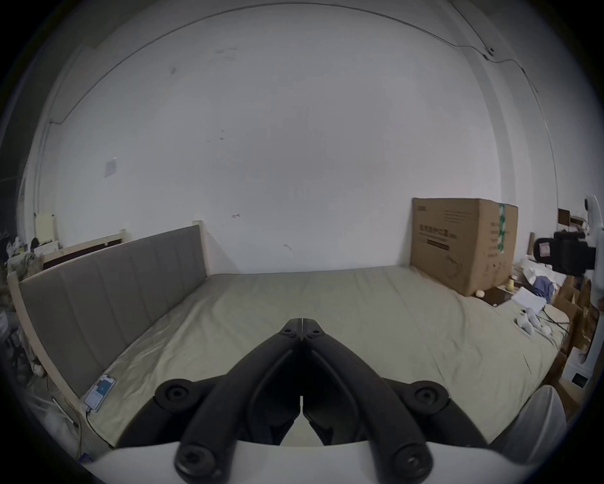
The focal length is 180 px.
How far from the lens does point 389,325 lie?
573mm

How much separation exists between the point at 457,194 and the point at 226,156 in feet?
6.00

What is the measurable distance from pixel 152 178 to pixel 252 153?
84.1cm

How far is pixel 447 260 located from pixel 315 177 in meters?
0.95

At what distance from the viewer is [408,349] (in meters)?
0.43

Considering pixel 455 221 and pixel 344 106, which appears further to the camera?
pixel 344 106

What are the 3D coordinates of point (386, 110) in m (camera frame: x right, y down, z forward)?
(0.613, -0.964, 1.013)

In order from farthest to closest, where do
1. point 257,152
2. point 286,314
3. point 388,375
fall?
1. point 257,152
2. point 286,314
3. point 388,375

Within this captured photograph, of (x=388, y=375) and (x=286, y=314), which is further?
(x=286, y=314)

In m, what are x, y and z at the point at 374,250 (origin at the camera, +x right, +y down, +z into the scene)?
(0.508, 0.060, 1.218)

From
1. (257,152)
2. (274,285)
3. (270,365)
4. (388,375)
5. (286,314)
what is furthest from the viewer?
(257,152)

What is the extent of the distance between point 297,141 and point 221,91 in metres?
0.73

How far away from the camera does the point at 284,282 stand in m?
1.02

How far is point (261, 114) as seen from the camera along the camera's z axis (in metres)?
1.01

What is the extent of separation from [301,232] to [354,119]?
86.8cm

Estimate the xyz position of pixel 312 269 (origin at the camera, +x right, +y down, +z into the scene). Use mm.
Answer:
(69, 184, 1228)

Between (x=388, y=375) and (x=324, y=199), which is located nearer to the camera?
(x=388, y=375)

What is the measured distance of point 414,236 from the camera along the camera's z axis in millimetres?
1178

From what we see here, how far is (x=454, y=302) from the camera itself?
2.063 feet

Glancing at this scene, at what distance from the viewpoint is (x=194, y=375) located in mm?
354

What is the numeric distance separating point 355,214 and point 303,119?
0.73 metres

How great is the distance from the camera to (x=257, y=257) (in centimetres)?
119.8

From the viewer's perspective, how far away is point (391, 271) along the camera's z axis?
1095mm
